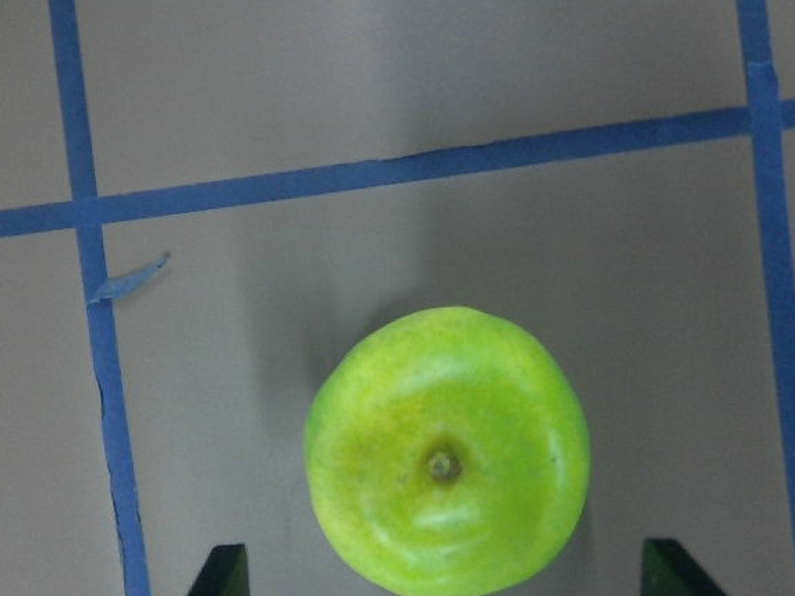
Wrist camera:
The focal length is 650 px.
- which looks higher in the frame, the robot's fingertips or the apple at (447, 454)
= the apple at (447, 454)
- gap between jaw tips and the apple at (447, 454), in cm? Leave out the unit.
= 2.5
